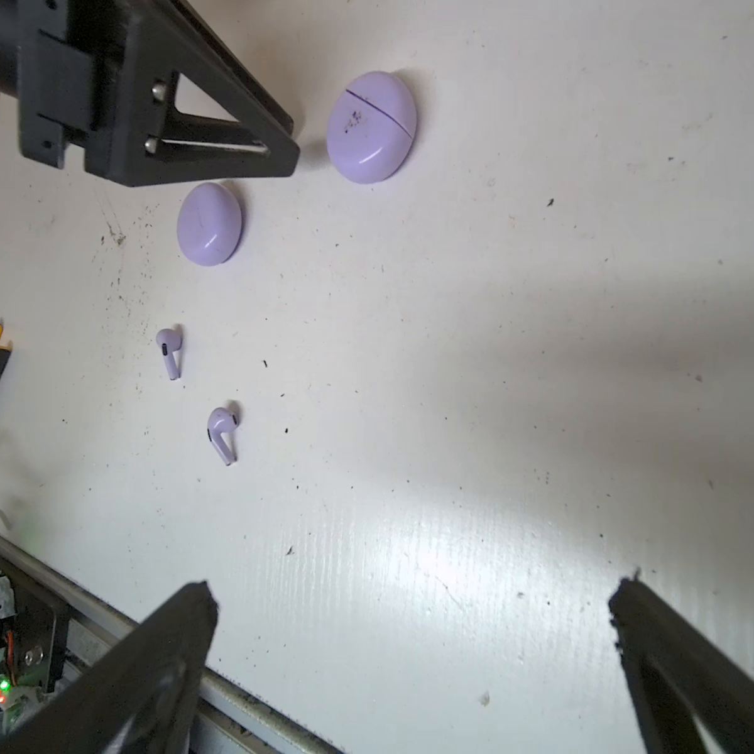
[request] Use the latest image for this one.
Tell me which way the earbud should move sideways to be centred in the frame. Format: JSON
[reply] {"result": "right"}
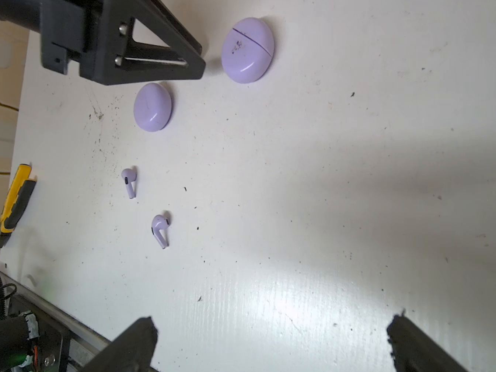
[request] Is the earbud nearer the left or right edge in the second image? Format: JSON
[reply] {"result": "left"}
